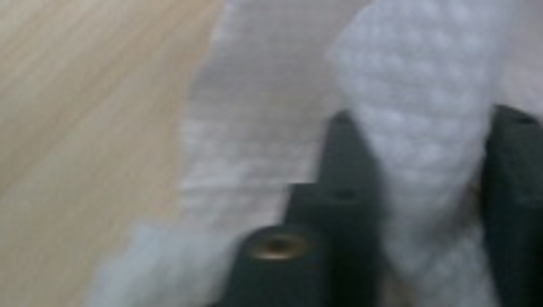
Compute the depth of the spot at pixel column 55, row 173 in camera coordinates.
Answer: 0.124 m.
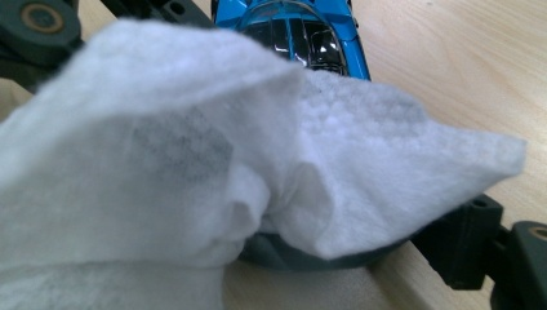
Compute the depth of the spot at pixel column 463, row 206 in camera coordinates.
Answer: 0.060 m.
